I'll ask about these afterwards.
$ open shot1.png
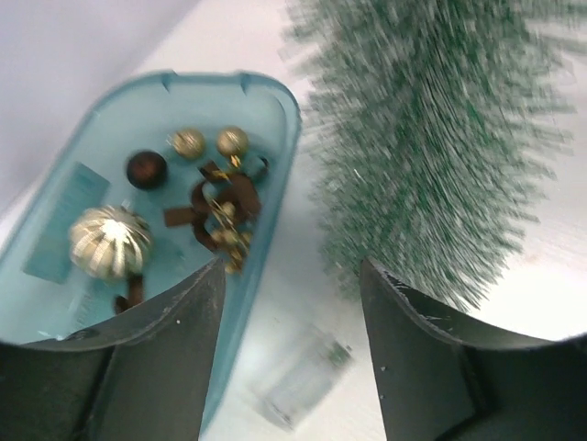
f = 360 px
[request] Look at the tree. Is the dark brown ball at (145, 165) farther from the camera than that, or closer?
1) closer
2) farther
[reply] 2) farther
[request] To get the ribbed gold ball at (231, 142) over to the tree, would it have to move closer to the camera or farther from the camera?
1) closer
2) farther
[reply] 1) closer
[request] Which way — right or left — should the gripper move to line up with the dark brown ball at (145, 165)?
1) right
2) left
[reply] 2) left
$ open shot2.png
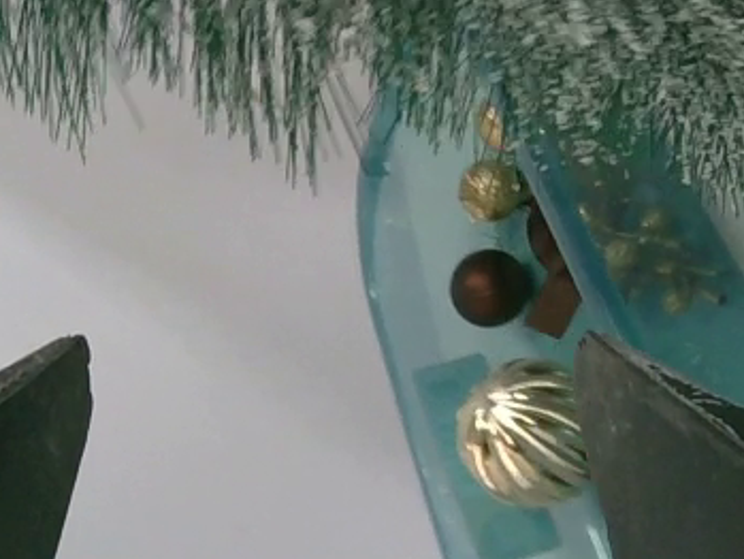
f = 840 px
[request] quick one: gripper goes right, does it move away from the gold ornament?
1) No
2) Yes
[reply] 1) No
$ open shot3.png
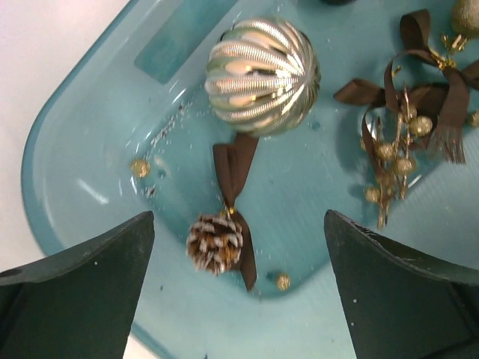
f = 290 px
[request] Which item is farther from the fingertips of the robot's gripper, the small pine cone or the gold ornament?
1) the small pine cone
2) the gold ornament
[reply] 2) the gold ornament
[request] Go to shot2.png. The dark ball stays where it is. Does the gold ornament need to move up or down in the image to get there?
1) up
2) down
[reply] 1) up
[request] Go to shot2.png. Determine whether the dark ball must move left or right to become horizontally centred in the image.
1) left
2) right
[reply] 1) left
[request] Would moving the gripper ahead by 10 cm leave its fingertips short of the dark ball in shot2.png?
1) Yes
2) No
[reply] 1) Yes
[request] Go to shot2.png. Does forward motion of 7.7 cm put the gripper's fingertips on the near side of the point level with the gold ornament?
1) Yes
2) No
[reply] 1) Yes
